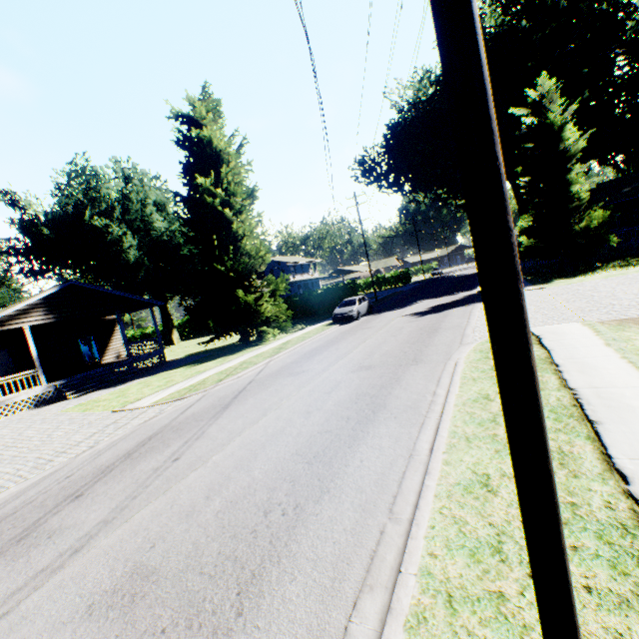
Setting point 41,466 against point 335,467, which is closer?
point 335,467

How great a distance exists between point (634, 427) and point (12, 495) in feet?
37.9

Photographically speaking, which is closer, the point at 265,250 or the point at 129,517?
the point at 129,517

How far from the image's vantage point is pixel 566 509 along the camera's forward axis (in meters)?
3.34

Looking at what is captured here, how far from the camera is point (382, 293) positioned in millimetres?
49969

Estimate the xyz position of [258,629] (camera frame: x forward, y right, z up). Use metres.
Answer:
(2.95, -0.57, -2.86)

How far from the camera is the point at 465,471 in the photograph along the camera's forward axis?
14.0 feet

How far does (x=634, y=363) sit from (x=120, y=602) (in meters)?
9.14

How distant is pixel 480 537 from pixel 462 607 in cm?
77

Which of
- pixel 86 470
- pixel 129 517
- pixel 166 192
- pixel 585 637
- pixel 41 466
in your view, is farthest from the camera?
pixel 166 192

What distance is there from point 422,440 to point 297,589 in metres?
3.08

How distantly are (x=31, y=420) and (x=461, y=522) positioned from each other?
18.4 meters

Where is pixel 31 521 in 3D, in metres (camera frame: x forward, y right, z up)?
(5.72, -5.16, -3.62)

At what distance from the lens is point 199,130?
68.5 feet

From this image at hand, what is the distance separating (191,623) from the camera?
10.3ft

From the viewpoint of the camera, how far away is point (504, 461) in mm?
4301

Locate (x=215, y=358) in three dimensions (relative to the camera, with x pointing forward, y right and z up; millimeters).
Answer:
(20578, -6720, -2540)

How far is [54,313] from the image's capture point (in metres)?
18.7

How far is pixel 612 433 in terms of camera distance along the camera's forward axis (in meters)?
4.38

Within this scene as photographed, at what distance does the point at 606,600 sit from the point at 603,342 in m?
7.27

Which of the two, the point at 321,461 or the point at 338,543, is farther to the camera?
the point at 321,461

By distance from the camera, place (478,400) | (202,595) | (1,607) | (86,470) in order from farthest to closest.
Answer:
1. (86,470)
2. (478,400)
3. (1,607)
4. (202,595)

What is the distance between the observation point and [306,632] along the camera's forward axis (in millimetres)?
2834
